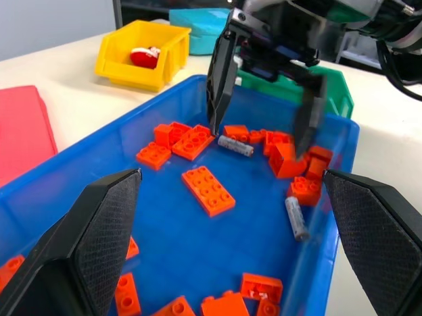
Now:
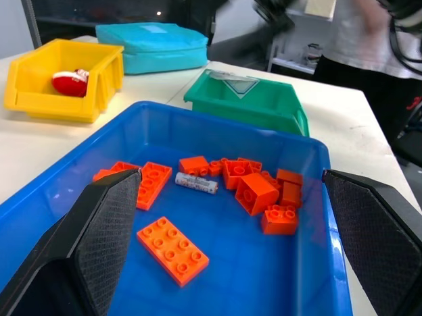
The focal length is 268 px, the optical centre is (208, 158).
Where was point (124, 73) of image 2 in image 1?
[189, 53]
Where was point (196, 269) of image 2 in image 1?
[224, 205]
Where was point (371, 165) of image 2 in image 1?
[413, 157]
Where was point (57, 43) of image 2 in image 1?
[137, 23]
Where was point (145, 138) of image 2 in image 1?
[199, 107]
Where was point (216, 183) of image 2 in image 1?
[252, 147]
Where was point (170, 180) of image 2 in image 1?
[214, 141]
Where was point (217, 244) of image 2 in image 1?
[244, 193]
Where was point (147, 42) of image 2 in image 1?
[212, 26]
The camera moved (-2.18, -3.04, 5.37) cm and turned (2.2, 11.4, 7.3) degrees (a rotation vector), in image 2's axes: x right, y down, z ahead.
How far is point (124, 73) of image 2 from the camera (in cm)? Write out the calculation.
Match in image 1: (189, 53)
Lens distortion: small
With the camera's turn undone = (189, 53) rotated by (-2.2, -11.4, -7.3) degrees = (122, 68)
Shift in y = 68 - 73 = -5 px, too small to triangulate
Depth by eye ≈ 58.7 cm
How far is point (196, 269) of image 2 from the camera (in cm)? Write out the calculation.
Match in image 1: (224, 205)
Lens distortion: small
With the camera's turn undone = (224, 205) rotated by (-2.2, -11.4, -7.3) degrees = (177, 217)
Shift in y = 217 - 269 = -52 px
Pixels from centre = 217 - 158 = 59 px
Depth = (focal length * move down - pixels from centre * move ahead) / shift = (268 * (-3.04) - 59 * 5.37) / (-52) = (-814.72 - 316.83) / (-52) = -1131.55 / (-52) = 21.8 cm
